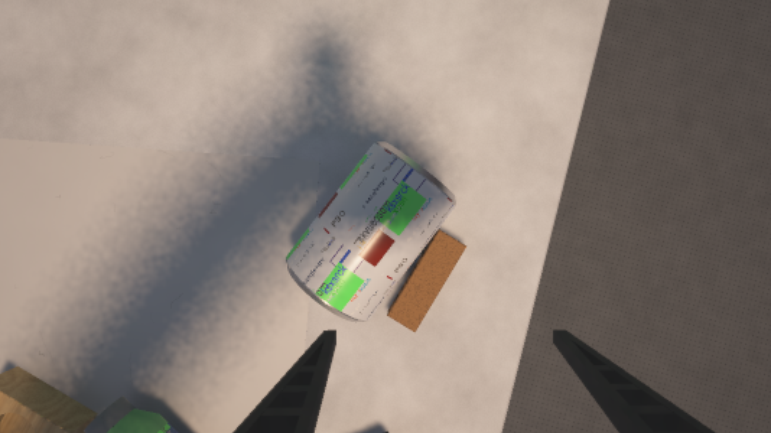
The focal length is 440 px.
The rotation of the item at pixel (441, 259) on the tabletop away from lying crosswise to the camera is 59°.
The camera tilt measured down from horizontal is 87°.
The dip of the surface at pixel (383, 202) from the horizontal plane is 7°.
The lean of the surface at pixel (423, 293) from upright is 90°.
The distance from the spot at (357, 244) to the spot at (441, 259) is 8.4 cm.
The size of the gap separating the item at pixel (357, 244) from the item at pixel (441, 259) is 0.9 cm.
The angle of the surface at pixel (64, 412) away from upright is 0°.
